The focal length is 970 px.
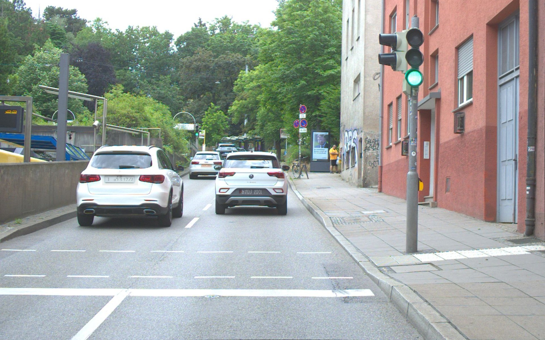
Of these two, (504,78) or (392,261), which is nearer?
(392,261)

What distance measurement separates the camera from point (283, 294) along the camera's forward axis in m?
10.4

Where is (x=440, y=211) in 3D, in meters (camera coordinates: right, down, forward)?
(3.63, 0.95, 20.87)

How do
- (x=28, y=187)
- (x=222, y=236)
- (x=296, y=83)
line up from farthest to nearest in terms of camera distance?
1. (x=296, y=83)
2. (x=28, y=187)
3. (x=222, y=236)

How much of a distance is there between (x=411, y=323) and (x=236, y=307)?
185 centimetres

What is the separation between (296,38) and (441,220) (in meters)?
42.5

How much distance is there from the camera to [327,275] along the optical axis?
12.1 meters

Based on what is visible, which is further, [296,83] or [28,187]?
[296,83]

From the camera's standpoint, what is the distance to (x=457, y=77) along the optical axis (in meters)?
21.3

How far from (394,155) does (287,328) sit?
23.4 m

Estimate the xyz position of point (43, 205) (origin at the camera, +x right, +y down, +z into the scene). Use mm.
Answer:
(-4734, 805, 20226)

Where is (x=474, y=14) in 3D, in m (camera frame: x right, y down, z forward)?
(4.15, -3.08, 19.79)

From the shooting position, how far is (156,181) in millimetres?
18308

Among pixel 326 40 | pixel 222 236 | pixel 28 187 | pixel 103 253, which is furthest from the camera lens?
pixel 326 40

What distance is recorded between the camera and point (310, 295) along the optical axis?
34.0ft

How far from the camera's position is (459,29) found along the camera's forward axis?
21292 mm

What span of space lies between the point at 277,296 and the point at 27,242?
22.8 feet

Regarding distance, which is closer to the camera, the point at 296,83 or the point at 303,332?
the point at 303,332

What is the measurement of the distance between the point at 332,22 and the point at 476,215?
4315cm

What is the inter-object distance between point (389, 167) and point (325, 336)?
24413 millimetres

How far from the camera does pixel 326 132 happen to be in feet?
195

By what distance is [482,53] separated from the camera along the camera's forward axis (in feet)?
62.7

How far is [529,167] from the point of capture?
15.4 meters
